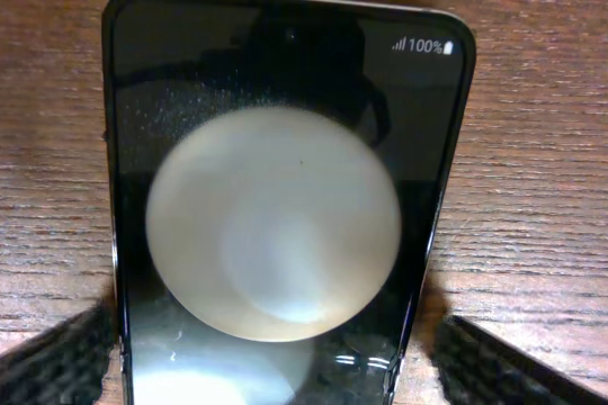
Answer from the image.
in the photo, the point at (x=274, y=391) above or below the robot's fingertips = below
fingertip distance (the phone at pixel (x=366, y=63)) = 6.8 cm
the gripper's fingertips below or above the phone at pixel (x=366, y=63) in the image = below
